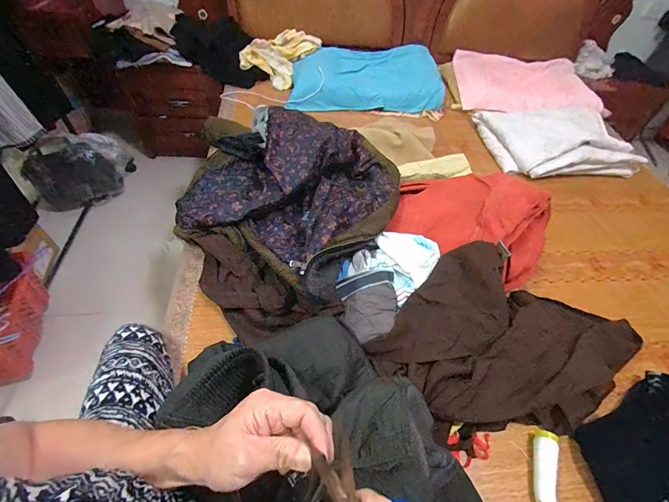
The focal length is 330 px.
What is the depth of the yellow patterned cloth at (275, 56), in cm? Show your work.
Opposite edges: (314, 36), (274, 88)
True size ≈ 30.2 cm
Apparent size = √((314 − 274)² + (88 − 36)²) = 66 px
Depth = focal length × true size ÷ apparent size = 330 × 30.2 ÷ 66 = 151.0 cm
